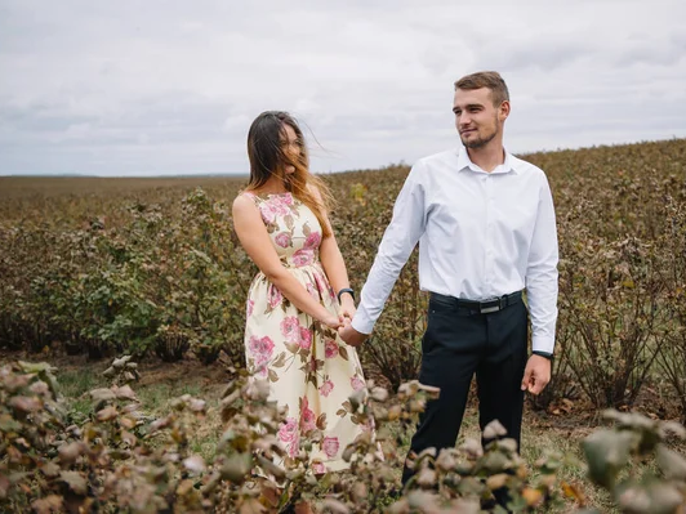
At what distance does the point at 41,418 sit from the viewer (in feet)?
6.10

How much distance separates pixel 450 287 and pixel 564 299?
2.10 meters

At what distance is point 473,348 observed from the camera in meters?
2.69

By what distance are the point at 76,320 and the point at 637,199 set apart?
6.76m

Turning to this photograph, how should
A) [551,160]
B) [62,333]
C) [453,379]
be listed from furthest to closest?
1. [551,160]
2. [62,333]
3. [453,379]

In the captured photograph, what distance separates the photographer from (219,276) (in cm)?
571

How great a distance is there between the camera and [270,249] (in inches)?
122

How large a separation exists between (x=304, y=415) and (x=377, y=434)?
4.15ft

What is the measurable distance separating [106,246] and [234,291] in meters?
1.77

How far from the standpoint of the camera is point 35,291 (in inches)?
279

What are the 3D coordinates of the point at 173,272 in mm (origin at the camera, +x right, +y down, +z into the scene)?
(-1707, 156, 6318)

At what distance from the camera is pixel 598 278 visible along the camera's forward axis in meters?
4.17

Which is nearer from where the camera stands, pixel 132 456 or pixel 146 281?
pixel 132 456

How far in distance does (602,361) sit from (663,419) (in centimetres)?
68

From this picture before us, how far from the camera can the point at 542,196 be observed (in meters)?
2.80

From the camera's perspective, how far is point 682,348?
4.24m

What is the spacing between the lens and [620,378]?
450 cm

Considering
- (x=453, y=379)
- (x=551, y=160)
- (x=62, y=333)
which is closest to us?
(x=453, y=379)

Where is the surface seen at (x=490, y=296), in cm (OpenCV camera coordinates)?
(63, 17, 267)

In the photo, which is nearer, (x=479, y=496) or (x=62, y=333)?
(x=479, y=496)

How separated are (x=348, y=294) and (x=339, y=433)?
71 cm

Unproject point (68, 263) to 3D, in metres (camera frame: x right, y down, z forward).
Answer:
(-2.95, 0.07, 6.77)

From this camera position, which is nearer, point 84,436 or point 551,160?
point 84,436
